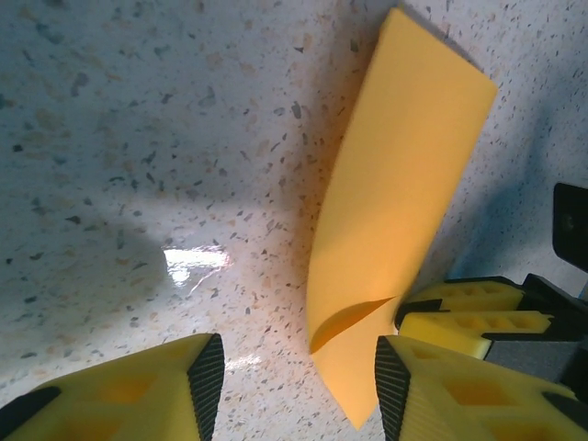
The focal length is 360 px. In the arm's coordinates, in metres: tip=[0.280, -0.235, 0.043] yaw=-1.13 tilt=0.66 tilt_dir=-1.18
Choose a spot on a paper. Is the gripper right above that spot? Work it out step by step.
Paper: pixel (424, 105)
Going straight down, the gripper lands at: (236, 285)
Gap right in the picture ≈ 0.078 m
Gap up in the picture ≈ 0.048 m
Picture right, in the arm's axes = (cos(yaw), sin(yaw)) = (cos(-1.13), sin(-1.13)) = (0.427, -0.904)
Picture up, in the arm's axes = (-sin(yaw), cos(yaw)) = (0.904, 0.427)
Move = gap right × picture right + gap up × picture up = 0.078 × (0.427, -0.904) + 0.048 × (0.904, 0.427) = (0.077, -0.050) m
Target = tip + move = (0.280, -0.235) + (0.077, -0.050) = (0.357, -0.285) m
Distance to move = √(0.077² + (-0.050)²) = 0.092 m
Lined up (within 0.02 m)? 0.092 ≥ 0.02, so no
